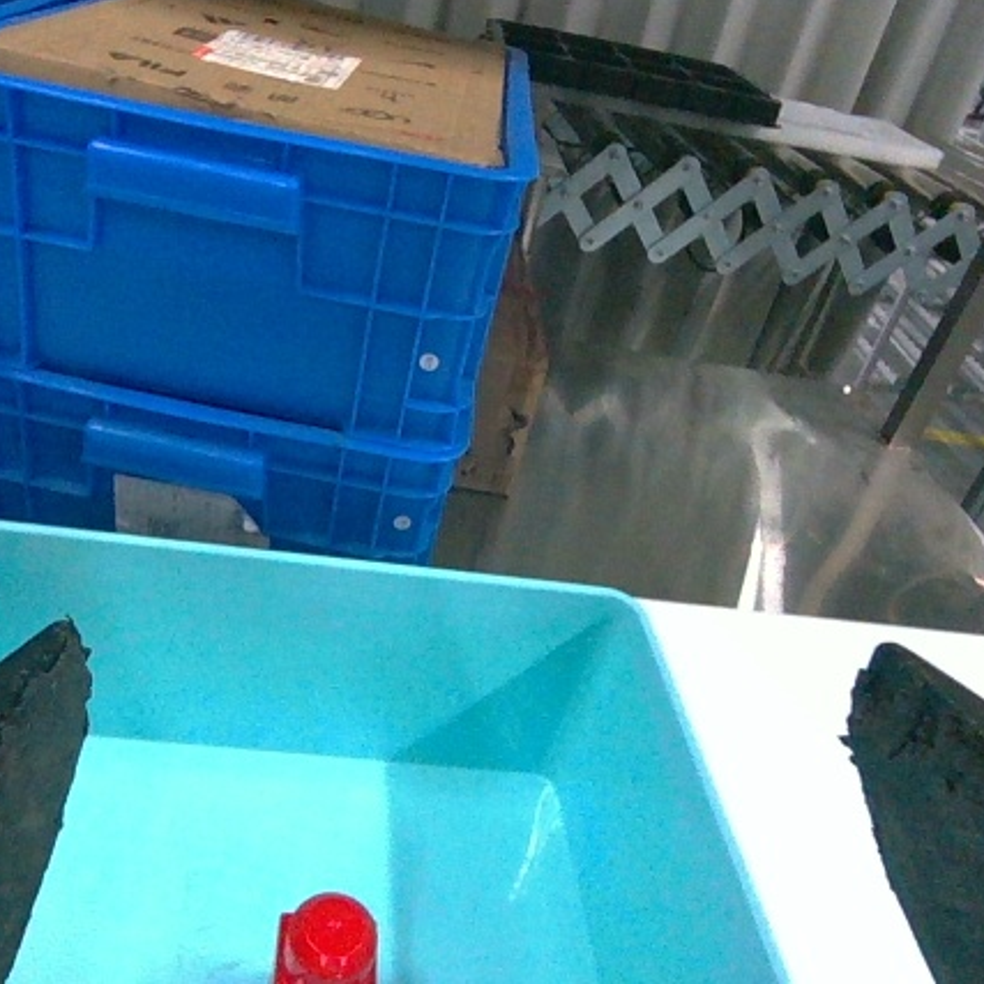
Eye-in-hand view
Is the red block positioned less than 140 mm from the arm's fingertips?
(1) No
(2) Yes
(1)
